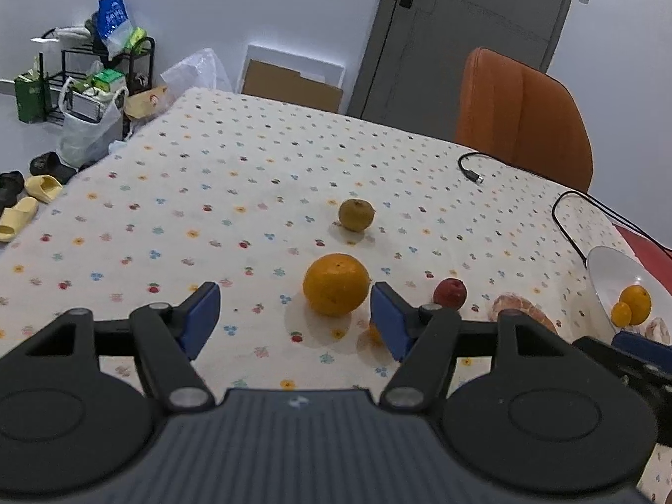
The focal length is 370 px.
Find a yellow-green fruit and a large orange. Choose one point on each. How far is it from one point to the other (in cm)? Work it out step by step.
Yellow-green fruit: at (357, 214), depth ≈ 28.7 cm
Large orange: at (335, 281), depth ≈ 20.7 cm
Difference across the image ≈ 4.4 cm
Depth difference = 28.7 - 20.7 = 8.0 cm
Straight-line distance = √(difference across the image² + depth difference²) = √(4.4² + 8.0²) = 9.1 cm
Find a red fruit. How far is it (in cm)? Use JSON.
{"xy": [451, 292], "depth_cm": 23.7}
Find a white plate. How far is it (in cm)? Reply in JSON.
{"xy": [611, 270], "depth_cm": 29.4}
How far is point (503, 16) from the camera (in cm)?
134.9
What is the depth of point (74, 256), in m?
0.21
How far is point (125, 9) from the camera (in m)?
1.53
